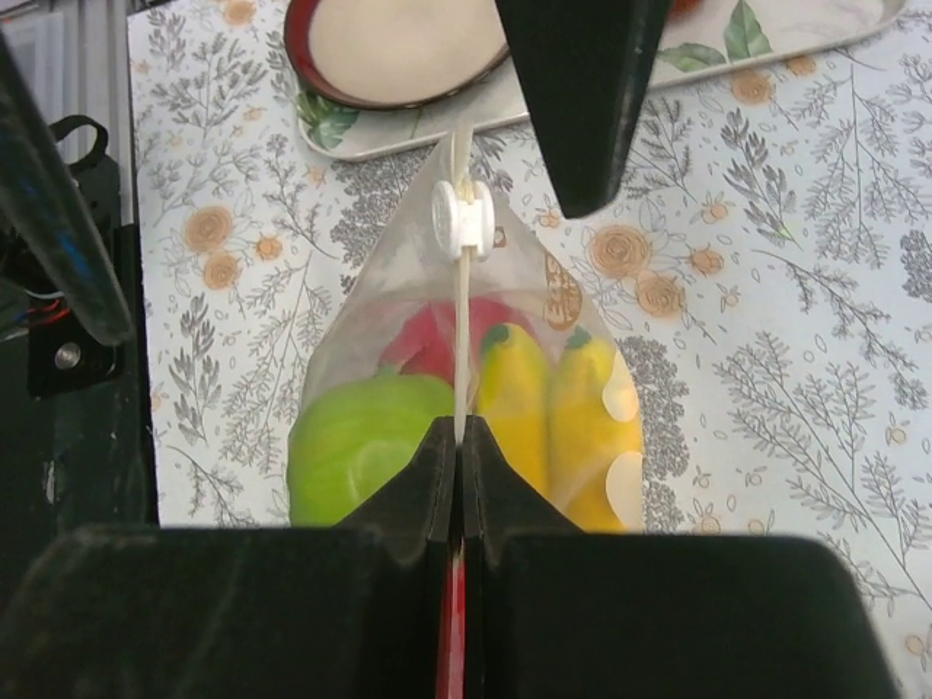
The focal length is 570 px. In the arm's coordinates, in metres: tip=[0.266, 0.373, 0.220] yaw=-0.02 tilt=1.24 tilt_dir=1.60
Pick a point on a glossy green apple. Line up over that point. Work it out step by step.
Glossy green apple: at (360, 433)
Where the gripper would land: (511, 511)
Error right in the image ≈ -0.031 m
Error up in the image ≈ 0.002 m
Image right, in the arm's axes = (cos(yaw), sin(yaw)) = (cos(-0.02), sin(-0.02)) = (1.000, -0.020)
Image up, in the arm's axes = (-sin(yaw), cos(yaw)) = (0.020, 1.000)
Move = error right * image right + error up * image up = -0.031 * (1.000, -0.020) + 0.002 * (0.020, 1.000) = (-0.031, 0.003) m
New position = tip + move = (0.266, 0.373) + (-0.031, 0.003) = (0.235, 0.376) m
Length of the move = sqrt((-0.031)^2 + 0.003^2) = 0.031 m
Already lined up (within 0.02 m)? 0.031 >= 0.02, so no
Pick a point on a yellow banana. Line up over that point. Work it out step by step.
Yellow banana: at (522, 423)
Where the gripper would land: (511, 511)
Error right in the image ≈ 0.015 m
Error up in the image ≈ 0.008 m
Image right, in the arm's axes = (cos(yaw), sin(yaw)) = (cos(-0.02), sin(-0.02)) = (1.000, -0.020)
Image up, in the arm's axes = (-sin(yaw), cos(yaw)) = (0.020, 1.000)
Move = error right * image right + error up * image up = 0.015 * (1.000, -0.020) + 0.008 * (0.020, 1.000) = (0.015, 0.008) m
New position = tip + move = (0.266, 0.373) + (0.015, 0.008) = (0.281, 0.381) m
Length of the move = sqrt(0.015^2 + 0.008^2) = 0.017 m
Already lined up (within 0.02 m)? 0.017 < 0.02, so yes
